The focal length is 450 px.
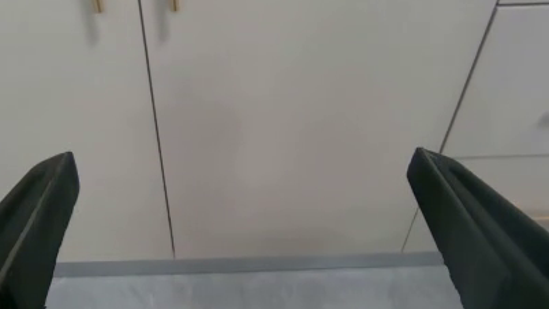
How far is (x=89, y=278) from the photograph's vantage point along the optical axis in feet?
2.62

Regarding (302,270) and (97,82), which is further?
(302,270)

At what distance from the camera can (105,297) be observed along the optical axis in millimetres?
772

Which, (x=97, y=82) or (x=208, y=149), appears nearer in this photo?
(x=97, y=82)

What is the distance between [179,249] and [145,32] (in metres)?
0.38

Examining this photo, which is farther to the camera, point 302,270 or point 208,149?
point 302,270

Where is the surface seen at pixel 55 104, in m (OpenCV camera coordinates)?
(-0.275, -0.063, 0.529)

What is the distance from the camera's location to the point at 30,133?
548 millimetres

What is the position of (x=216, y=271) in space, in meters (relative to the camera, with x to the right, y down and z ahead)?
(-0.113, 0.223, 0.830)

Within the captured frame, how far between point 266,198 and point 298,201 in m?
0.05

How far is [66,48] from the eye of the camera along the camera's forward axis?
489 millimetres

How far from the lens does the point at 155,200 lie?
0.65 m

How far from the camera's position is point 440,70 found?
0.58 metres

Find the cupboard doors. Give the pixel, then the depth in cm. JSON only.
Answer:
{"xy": [228, 85], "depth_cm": 55.1}

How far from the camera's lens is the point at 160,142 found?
58.6 centimetres

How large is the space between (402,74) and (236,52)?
20.7cm

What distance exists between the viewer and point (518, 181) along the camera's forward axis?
730 mm

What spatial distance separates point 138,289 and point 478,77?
0.65 m
